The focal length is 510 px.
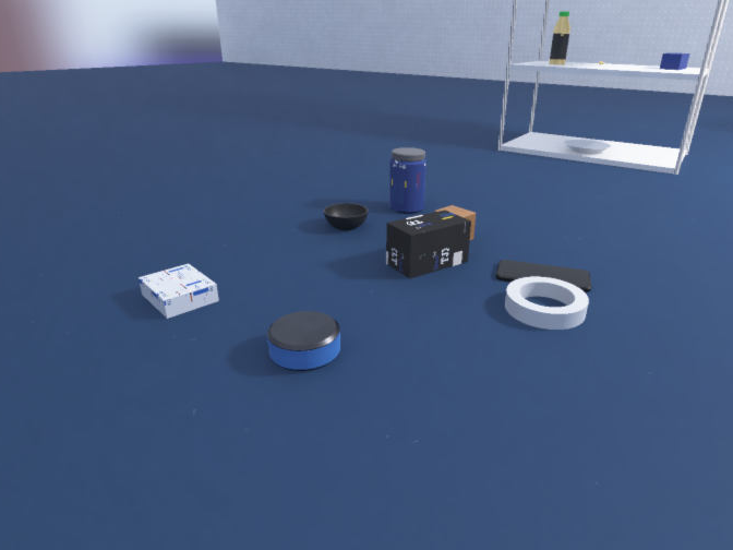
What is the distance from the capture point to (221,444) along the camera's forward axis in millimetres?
487

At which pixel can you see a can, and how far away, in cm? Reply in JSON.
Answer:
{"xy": [303, 341], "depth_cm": 58.2}

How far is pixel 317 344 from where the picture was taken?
0.58 metres

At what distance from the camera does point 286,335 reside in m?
0.59

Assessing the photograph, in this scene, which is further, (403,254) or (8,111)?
(8,111)

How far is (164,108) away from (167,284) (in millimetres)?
2014

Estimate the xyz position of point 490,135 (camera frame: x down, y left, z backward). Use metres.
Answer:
(-0.524, -0.469, -1.896)

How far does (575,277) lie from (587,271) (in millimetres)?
37

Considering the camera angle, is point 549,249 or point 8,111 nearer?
point 549,249

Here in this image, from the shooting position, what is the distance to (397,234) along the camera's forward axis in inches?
31.51

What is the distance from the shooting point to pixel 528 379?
56.8 centimetres

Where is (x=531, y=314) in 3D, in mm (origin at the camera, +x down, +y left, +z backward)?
(53, -220, -665)

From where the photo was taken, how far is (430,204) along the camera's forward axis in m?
1.14

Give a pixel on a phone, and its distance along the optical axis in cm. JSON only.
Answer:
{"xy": [526, 268], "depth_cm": 81.3}

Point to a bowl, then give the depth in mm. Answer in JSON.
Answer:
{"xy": [346, 212], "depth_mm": 1036}

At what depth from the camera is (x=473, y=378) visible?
1.876ft

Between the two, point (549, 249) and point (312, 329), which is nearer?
point (312, 329)

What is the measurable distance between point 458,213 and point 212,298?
0.46m

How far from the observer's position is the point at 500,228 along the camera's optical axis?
1.00 meters

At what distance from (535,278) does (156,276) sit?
552mm
